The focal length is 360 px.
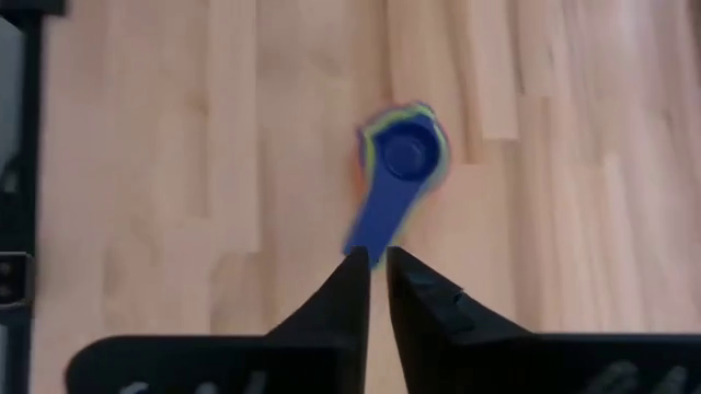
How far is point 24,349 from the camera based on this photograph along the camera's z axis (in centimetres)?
30.1

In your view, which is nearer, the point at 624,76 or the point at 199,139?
the point at 199,139

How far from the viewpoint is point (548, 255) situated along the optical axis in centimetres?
36.8

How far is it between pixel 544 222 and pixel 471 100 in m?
0.15

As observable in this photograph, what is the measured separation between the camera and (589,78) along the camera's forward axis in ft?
1.31

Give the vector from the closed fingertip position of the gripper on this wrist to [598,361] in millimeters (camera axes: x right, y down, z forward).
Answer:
(15, -2, -73)

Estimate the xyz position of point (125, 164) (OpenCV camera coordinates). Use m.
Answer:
(-0.205, -0.031, 0.328)

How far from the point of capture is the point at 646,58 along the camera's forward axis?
1.344 feet

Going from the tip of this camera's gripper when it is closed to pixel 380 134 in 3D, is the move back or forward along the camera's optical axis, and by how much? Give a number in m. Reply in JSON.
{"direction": "forward", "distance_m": 0.180}

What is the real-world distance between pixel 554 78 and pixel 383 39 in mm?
196

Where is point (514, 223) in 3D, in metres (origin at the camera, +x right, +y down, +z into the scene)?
(0.173, 0.026, 0.368)

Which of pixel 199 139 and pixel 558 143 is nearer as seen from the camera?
pixel 199 139

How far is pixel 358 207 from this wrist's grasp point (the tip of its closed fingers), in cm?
24.1

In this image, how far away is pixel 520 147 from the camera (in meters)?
0.38

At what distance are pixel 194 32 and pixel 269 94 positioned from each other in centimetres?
9.7

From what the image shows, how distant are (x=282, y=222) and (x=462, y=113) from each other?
0.22m

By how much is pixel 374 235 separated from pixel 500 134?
196 millimetres

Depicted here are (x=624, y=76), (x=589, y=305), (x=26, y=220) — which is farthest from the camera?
(x=624, y=76)

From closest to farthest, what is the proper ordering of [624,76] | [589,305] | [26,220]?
[26,220]
[589,305]
[624,76]

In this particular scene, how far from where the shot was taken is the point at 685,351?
0.04m

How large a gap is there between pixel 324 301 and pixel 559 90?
1.394 ft

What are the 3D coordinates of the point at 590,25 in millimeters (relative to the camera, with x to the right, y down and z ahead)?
(281, -199, 406)

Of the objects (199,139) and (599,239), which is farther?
(599,239)

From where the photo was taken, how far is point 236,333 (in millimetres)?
323

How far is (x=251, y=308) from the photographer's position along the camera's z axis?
0.33 m

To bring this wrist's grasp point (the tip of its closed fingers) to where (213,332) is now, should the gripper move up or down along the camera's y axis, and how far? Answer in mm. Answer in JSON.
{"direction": "down", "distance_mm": 103}

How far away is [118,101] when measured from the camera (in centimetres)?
33.3
